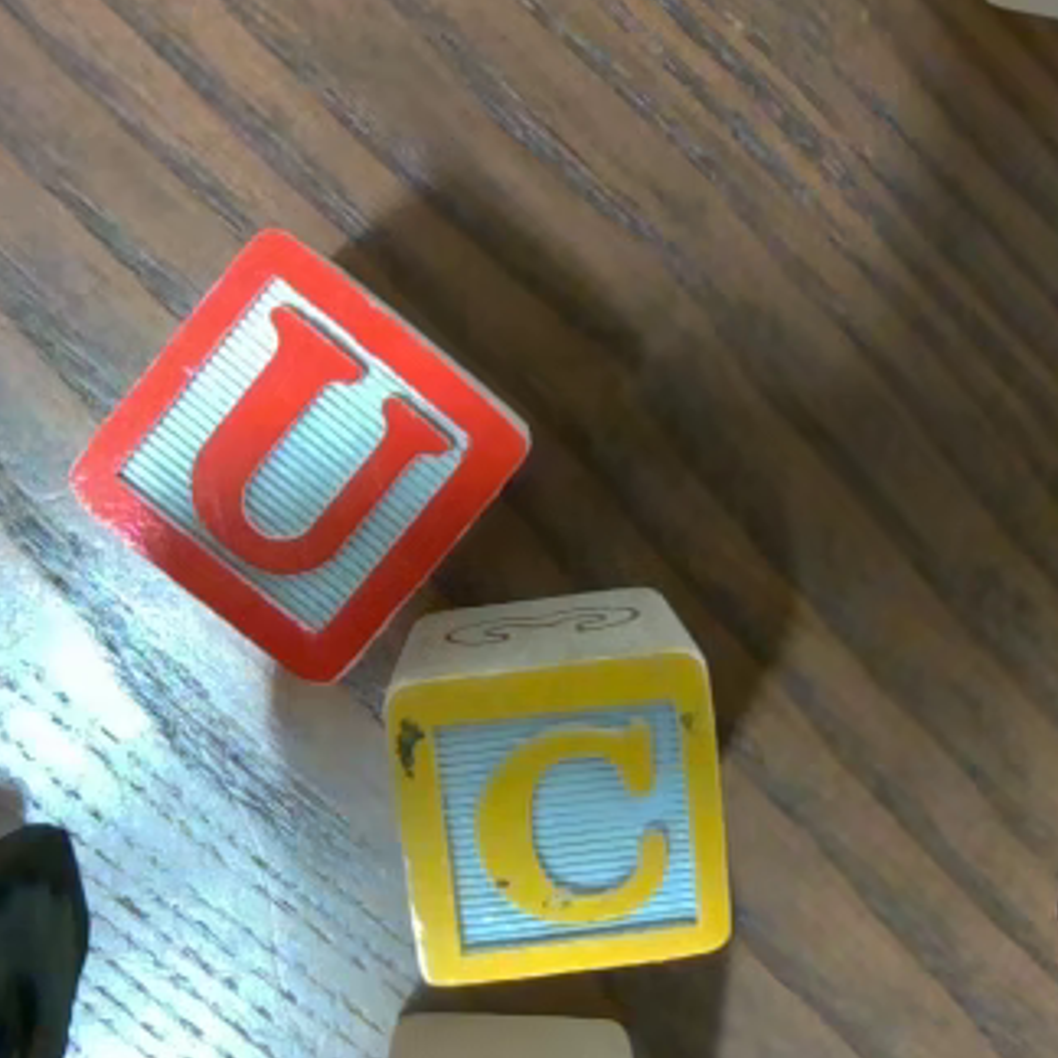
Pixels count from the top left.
**Question:** Hey, how wide's the block at [302, 455] (centimetres)?
**Answer:** Maybe 2.9 centimetres.

**Question:** Give me the depth of the block at [302, 455]. (in centimetres)
**Answer:** 9.3 centimetres from the camera.

